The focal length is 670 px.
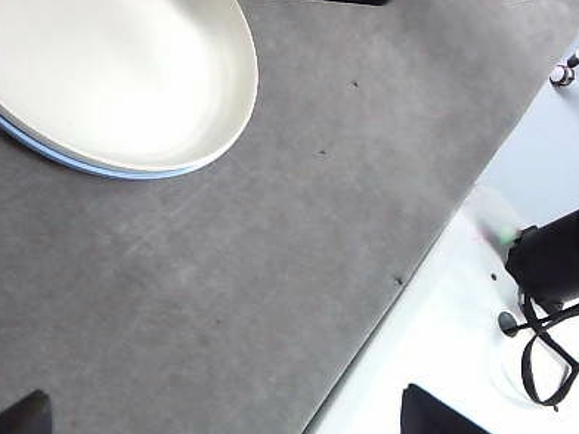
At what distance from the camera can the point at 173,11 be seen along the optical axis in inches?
18.07

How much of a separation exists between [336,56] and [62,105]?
9.46 inches

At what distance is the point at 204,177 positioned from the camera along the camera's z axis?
16.62 inches

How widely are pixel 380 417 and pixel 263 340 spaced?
94 mm

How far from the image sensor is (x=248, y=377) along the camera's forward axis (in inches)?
15.04

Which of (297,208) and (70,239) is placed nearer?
(70,239)

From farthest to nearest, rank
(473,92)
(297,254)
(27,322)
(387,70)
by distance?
(473,92), (387,70), (297,254), (27,322)

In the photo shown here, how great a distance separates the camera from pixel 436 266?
51.0 cm

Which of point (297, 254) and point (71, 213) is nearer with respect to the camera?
point (71, 213)

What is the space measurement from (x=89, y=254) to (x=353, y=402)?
18.7cm

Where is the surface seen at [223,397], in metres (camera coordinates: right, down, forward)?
(-0.036, 0.101, 0.368)

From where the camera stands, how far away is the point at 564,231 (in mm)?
527

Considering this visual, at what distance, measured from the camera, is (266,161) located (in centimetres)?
45.7

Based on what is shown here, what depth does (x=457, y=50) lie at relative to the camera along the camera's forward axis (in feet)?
2.088

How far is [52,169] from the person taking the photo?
36.3 centimetres

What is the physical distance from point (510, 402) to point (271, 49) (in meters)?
0.310

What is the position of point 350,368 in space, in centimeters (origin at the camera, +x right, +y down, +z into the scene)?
(3.9, 9.7, 42.9)

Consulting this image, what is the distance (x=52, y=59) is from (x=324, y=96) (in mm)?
207

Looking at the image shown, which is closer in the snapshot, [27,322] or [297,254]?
[27,322]

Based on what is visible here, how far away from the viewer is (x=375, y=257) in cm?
47.6

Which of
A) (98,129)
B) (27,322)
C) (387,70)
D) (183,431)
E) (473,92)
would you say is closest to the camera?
(27,322)

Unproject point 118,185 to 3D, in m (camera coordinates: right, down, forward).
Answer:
(-0.099, -0.019, 0.384)

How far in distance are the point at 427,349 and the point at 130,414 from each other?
0.223 meters
